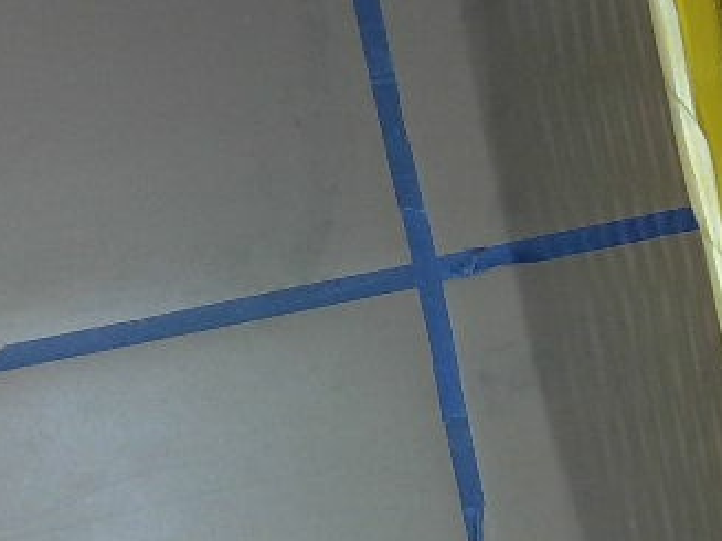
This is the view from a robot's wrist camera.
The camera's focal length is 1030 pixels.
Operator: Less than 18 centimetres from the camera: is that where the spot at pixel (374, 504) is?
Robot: No.
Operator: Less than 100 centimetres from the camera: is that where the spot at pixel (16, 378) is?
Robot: Yes.
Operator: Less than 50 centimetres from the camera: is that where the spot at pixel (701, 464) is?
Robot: Yes.
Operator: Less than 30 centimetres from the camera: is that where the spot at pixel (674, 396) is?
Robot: No.
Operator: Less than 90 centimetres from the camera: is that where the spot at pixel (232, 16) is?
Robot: Yes.
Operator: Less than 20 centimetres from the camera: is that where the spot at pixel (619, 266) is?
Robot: No.
